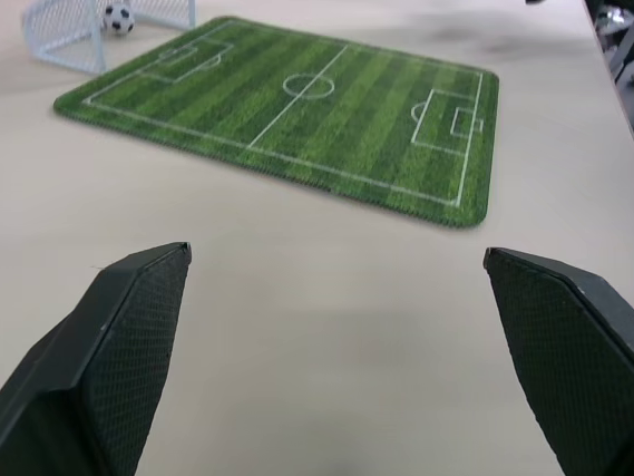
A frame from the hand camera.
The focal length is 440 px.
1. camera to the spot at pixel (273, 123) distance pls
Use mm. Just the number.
239
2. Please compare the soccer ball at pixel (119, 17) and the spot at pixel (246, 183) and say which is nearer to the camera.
spot at pixel (246, 183)
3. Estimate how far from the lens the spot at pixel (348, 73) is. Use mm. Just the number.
299
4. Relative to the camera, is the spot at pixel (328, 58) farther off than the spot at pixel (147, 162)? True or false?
true
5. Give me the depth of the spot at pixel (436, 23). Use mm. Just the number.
401
